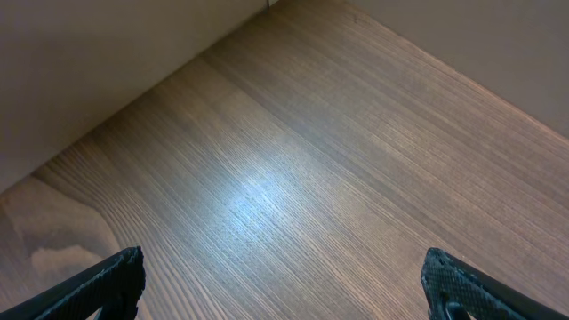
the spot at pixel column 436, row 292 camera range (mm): 87
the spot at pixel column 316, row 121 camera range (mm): 456
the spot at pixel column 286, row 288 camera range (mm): 356
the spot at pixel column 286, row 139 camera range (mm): 444
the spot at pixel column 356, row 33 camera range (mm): 534
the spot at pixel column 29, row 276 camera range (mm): 383
